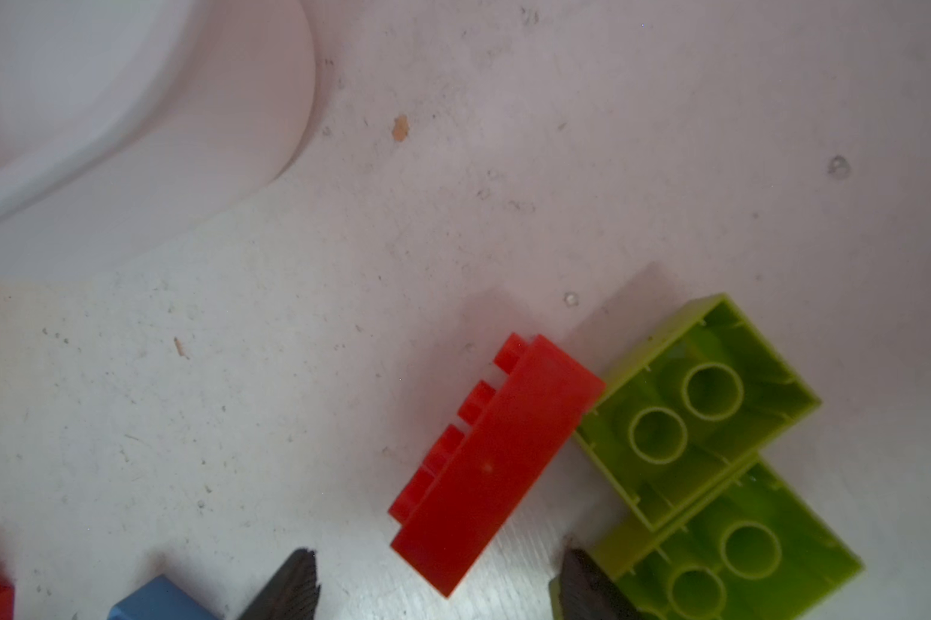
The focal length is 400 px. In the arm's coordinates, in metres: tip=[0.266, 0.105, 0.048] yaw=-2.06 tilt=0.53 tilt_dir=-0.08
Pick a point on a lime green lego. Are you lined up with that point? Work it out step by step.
Lime green lego: pixel (705, 394)
Spot straight below the gripper: (437, 552)
Offset right in the picture ~ 0.068 m
Offset up in the picture ~ 0.038 m
Picture right, in the arm's axes = (cos(yaw), sin(yaw)) = (cos(-2.06), sin(-2.06)) = (-0.470, -0.883)
Picture up, in the arm's axes = (-sin(yaw), cos(yaw)) = (0.883, -0.470)
Move = offset right * picture right + offset up * picture up = 0.068 * (-0.470, -0.883) + 0.038 * (0.883, -0.470) = (0.002, -0.078) m
Target = tip + move = (0.266, 0.105) + (0.002, -0.078) = (0.268, 0.027) m
Distance to move = sqrt(0.002**2 + (-0.078)**2) = 0.078 m
Lined up (within 0.02 m)? 0.078 >= 0.02, so no
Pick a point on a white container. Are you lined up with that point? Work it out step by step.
White container: pixel (170, 97)
Spot straight below the gripper: (437, 552)
Offset right in the picture ~ -0.048 m
Offset up in the picture ~ 0.097 m
Picture right, in the arm's axes = (cos(yaw), sin(yaw)) = (cos(-2.06), sin(-2.06)) = (-0.470, -0.883)
Picture up, in the arm's axes = (-sin(yaw), cos(yaw)) = (0.883, -0.470)
Move = offset right * picture right + offset up * picture up = -0.048 * (-0.470, -0.883) + 0.097 * (0.883, -0.470) = (0.108, -0.003) m
Target = tip + move = (0.266, 0.105) + (0.108, -0.003) = (0.374, 0.102) m
Distance to move = sqrt(0.108**2 + (-0.003)**2) = 0.108 m
Lined up (within 0.02 m)? 0.108 >= 0.02, so no
